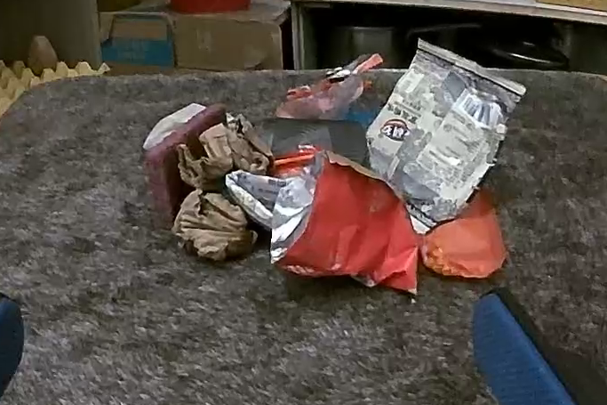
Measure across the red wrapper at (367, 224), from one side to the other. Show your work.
Physical size ≈ 5.2 cm
Opposite edges: (345, 275), (386, 184)
Size in pixels = √((386 - 345)² + (275 - 184)²) = 100 px
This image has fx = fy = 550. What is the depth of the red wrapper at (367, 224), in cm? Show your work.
Distance from the camera = focal length × physical size / size in pixels = 550 × 5.2 / 100 = 28.6 cm
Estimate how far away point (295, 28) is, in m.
1.007
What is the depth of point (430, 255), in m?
0.303
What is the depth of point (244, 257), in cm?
32.4
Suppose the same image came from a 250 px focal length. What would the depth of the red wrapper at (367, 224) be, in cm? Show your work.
Distance from the camera = focal length × physical size / size in pixels = 250 × 5.2 / 100 = 13.0 cm
